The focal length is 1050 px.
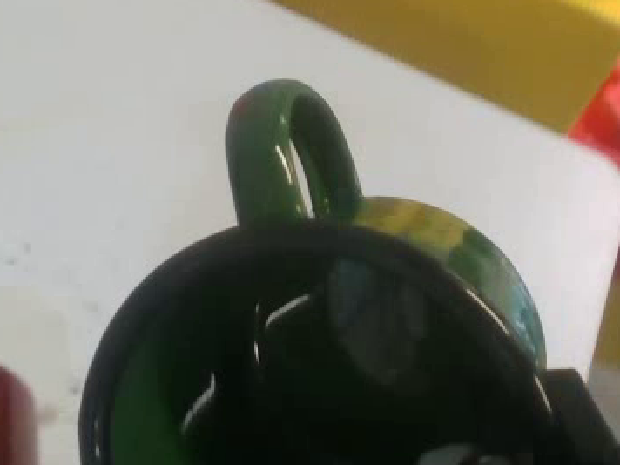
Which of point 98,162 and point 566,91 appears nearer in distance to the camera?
point 98,162

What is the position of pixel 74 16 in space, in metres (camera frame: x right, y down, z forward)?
(-0.133, -0.122, 0.605)

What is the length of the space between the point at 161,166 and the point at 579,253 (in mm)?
239

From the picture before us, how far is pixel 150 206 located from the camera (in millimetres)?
544

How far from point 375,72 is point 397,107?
28mm

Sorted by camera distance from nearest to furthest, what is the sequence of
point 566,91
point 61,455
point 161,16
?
1. point 61,455
2. point 161,16
3. point 566,91

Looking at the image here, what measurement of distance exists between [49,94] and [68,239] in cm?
9.2

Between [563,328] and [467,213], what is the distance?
0.275 ft

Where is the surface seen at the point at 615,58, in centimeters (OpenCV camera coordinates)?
(26.3, -15.0, 90.6)

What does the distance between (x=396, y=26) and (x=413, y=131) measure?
0.365 metres

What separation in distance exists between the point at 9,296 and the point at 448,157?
0.261 m

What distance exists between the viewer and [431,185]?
599 millimetres

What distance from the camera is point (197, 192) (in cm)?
55.7

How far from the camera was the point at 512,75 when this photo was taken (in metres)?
0.955

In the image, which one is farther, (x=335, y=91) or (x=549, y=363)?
(x=335, y=91)

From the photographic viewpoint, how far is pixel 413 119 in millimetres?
624

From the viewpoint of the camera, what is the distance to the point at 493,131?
25.00 inches

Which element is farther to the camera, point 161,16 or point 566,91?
point 566,91

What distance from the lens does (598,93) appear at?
100.5 cm

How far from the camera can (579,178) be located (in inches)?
24.78

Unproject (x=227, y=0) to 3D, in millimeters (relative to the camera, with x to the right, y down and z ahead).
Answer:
(-50, -140, 643)

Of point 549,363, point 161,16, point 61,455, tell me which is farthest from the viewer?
point 161,16

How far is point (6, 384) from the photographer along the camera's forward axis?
14.45 inches
